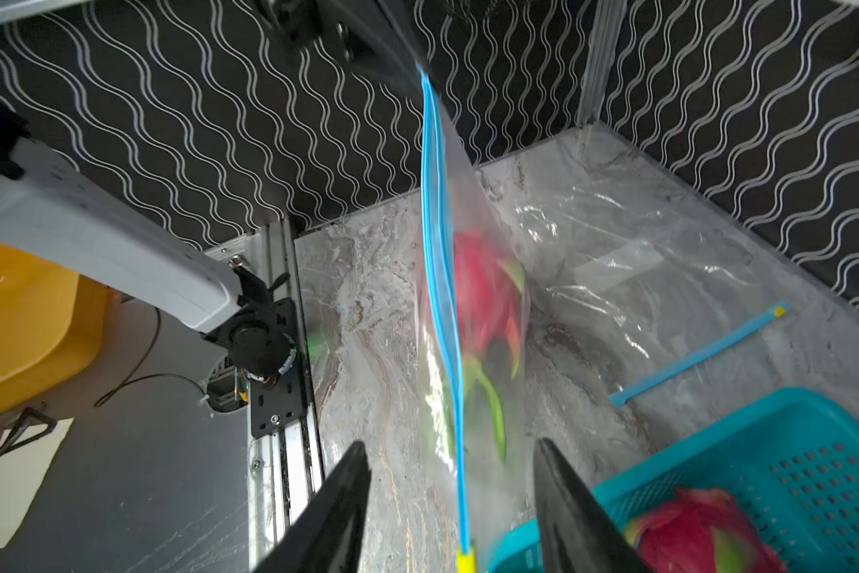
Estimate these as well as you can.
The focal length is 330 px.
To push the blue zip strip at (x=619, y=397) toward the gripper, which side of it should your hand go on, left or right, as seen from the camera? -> right
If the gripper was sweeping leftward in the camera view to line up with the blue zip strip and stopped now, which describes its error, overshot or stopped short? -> overshot
